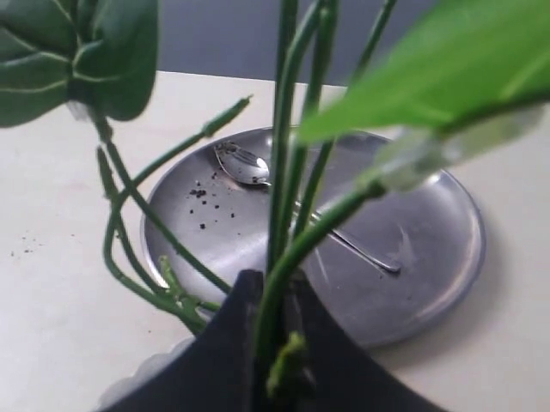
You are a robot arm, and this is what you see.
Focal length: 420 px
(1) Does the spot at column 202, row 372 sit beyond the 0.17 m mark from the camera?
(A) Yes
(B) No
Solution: B
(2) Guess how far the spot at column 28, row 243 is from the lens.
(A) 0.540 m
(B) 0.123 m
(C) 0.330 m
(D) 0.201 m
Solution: C
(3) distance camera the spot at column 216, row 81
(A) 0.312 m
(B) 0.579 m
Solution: B
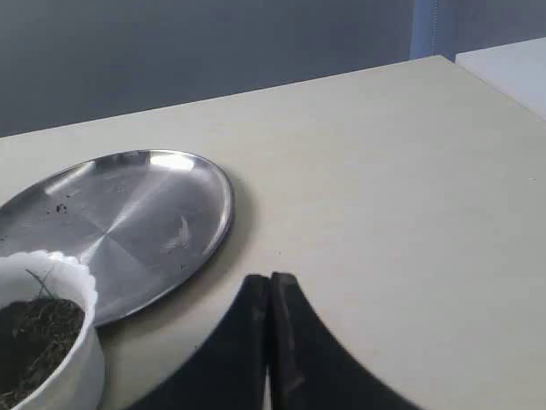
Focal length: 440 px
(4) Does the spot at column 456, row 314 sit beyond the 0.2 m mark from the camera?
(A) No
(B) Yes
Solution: B
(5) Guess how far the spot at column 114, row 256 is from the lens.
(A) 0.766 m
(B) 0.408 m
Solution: B
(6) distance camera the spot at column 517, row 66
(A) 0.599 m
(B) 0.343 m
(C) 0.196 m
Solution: A
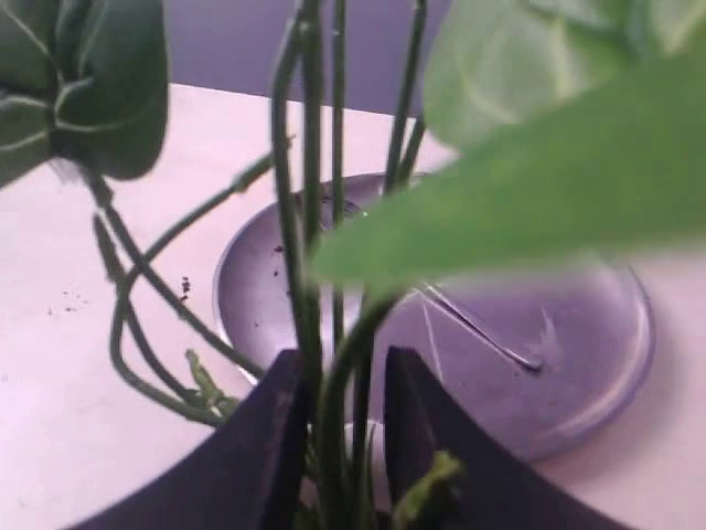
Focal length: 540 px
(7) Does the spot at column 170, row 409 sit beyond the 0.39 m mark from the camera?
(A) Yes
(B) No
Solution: B
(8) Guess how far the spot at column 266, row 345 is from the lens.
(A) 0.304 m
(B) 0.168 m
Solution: A
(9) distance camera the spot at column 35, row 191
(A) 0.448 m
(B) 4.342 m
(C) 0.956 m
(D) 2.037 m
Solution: A
